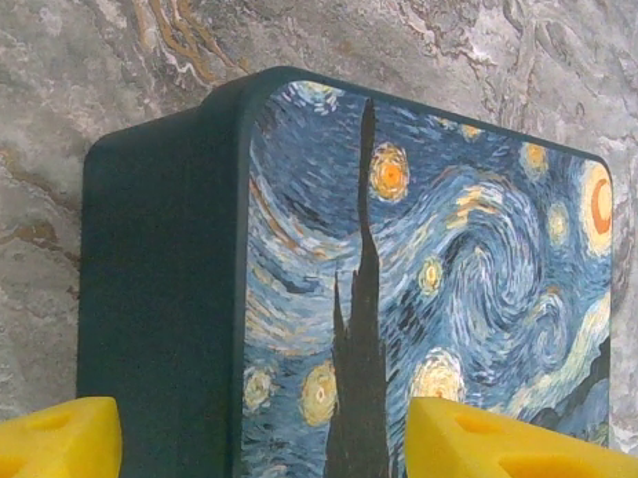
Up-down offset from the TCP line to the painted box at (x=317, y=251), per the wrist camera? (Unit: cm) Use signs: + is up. +2.4
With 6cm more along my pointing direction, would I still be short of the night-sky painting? No
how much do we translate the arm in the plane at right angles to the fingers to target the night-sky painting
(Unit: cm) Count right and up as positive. [+3.8, +1.3]
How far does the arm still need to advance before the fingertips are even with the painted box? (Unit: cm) 2.0
